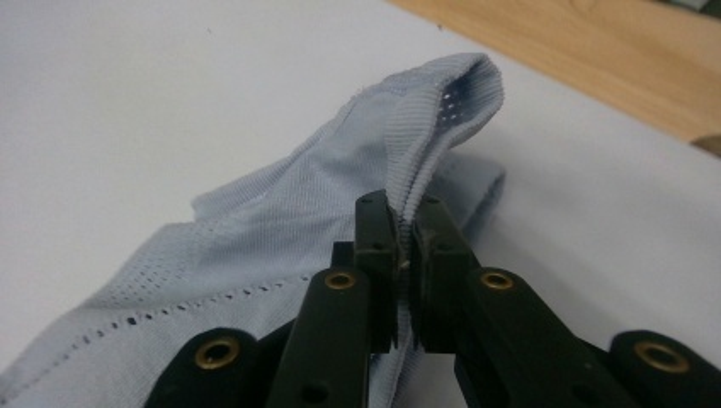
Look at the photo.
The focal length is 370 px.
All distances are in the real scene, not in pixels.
what is distance between the point at (x=135, y=33) and the point at (x=504, y=118)
Answer:
262 millimetres
I'd like the distance from the camera to the point at (x=504, y=118).
Answer:
172 millimetres
Judging from the image, how far is the point at (x=208, y=323) from the point at (x=596, y=26)?
Answer:
251 millimetres
What distance is the point at (x=313, y=24) from the camera at?
Answer:
229 millimetres
Which is further off, the point at (x=596, y=26) or the point at (x=208, y=323)?
Answer:
the point at (x=596, y=26)
Distance of the point at (x=62, y=281) relative to the point at (x=655, y=199)?
Answer:
264 millimetres
Compare the depth of the point at (x=655, y=199) and the point at (x=62, y=281). Which is farther?
Answer:
the point at (x=62, y=281)
